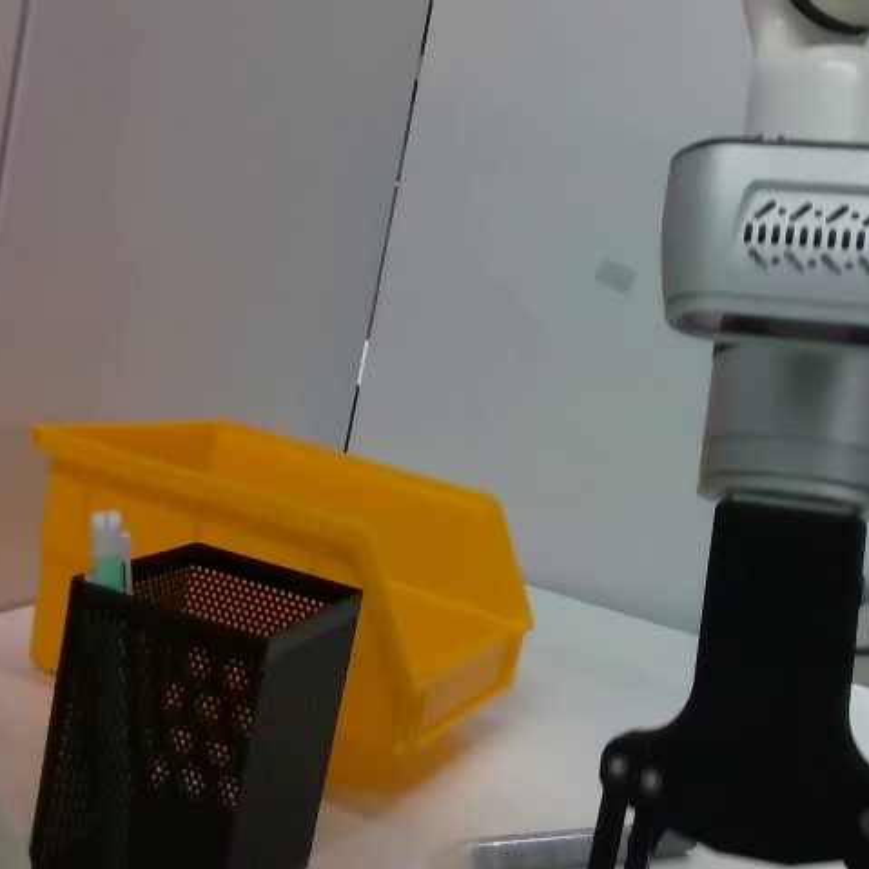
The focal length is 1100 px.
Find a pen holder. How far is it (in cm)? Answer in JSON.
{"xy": [200, 684], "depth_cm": 34.9}
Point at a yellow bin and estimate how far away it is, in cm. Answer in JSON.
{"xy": [423, 543], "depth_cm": 59.5}
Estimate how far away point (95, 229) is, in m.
0.617
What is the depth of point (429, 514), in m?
0.591
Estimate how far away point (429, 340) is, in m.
0.924
